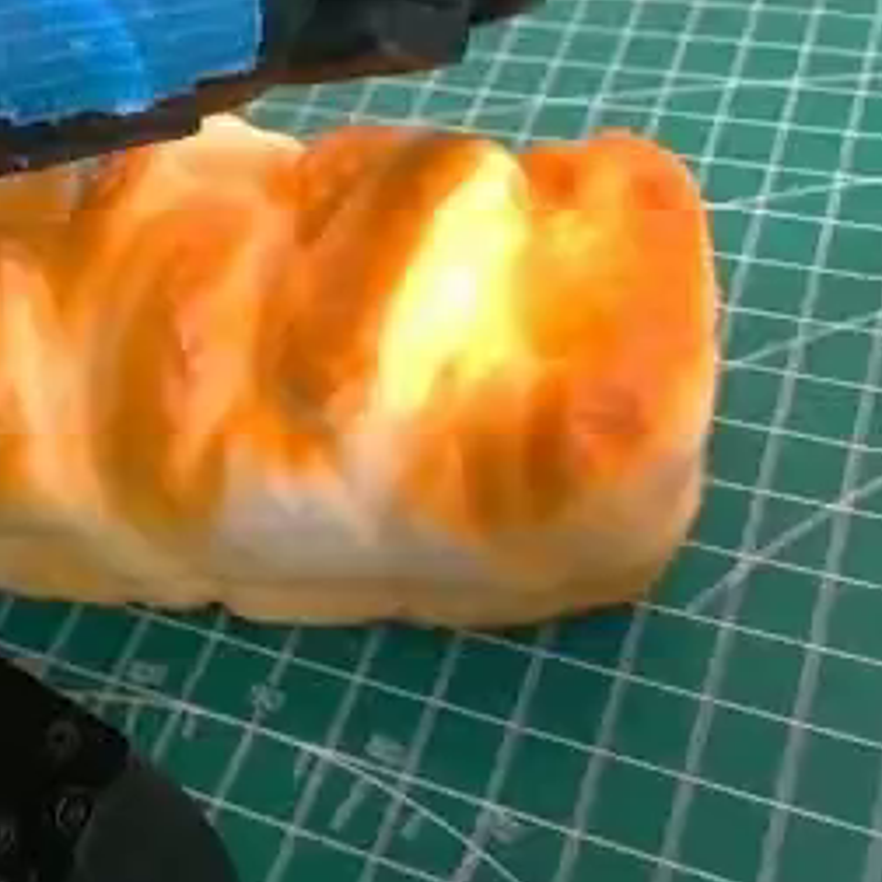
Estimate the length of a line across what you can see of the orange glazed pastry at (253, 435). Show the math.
Actual size ~ 5.8 cm
Opposite edges: (246, 612), (267, 133)
Apparent size = sqrt((267 - 246)**2 + (612 - 133)**2) = 479 px
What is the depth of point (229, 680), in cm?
16.7
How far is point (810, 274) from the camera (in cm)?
18.9
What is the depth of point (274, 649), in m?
0.168
